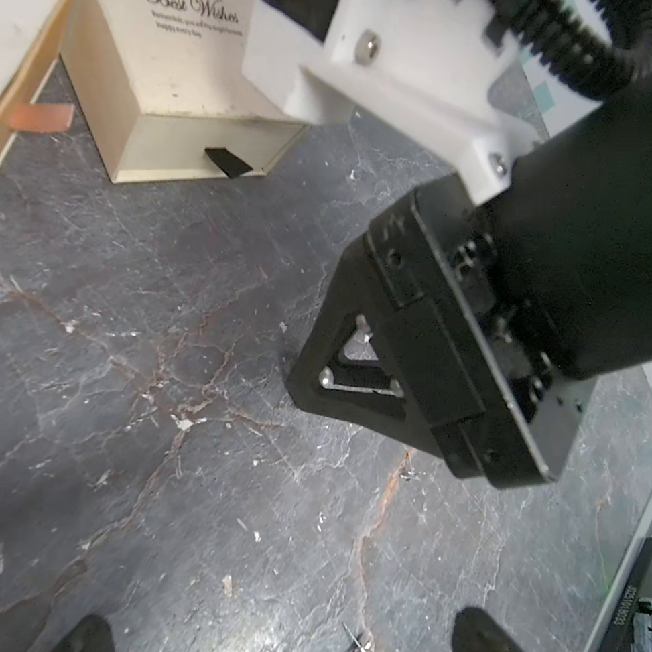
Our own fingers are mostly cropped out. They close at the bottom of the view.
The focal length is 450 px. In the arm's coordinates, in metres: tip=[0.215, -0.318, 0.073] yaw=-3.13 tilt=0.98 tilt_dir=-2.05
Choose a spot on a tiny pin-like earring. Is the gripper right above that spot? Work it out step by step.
Tiny pin-like earring: at (356, 649)
Going straight down, the gripper lands at: (168, 615)
Gap right in the picture ≈ 0.080 m
Gap up in the picture ≈ -0.017 m
Picture right, in the arm's axes = (cos(yaw), sin(yaw)) = (cos(-3.13), sin(-3.13)) = (-1.000, -0.012)
Picture up, in the arm's axes = (-sin(yaw), cos(yaw)) = (0.012, -1.000)
Move = gap right * picture right + gap up * picture up = 0.080 * (-1.000, -0.012) + (-0.017) * (0.012, -1.000) = (-0.080, 0.016) m
Target = tip + move = (0.215, -0.318) + (-0.080, 0.016) = (0.135, -0.302) m
Distance to move = sqrt((-0.080)^2 + 0.016^2) = 0.082 m
Lined up (within 0.02 m)? 0.082 >= 0.02, so no
